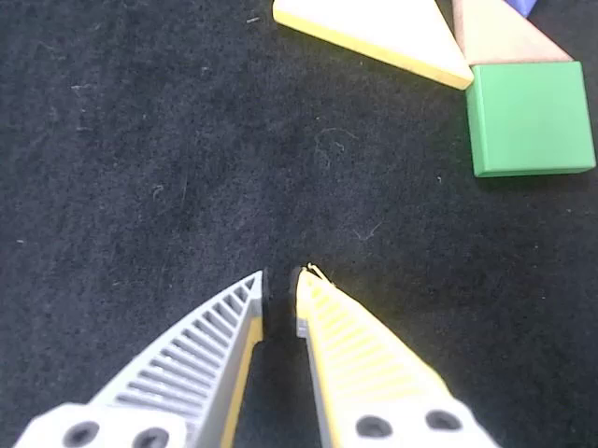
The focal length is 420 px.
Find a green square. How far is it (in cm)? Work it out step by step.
Position in the image: (530, 128)
Edges: (528, 63), (533, 173)
Size in the image = sqrt((533 - 528)**2 + (173 - 63)**2) = 110 px
Physical size ~ 3.6 cm
Depth = focal length * physical size / size in the image = 420 * 3.6 / 110 = 13.7 cm
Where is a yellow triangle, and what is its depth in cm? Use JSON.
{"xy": [404, 33], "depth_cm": 13.8}
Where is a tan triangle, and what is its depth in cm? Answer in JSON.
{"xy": [492, 33], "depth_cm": 14.0}
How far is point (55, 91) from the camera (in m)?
0.144
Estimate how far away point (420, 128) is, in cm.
14.2
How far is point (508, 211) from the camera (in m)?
0.139
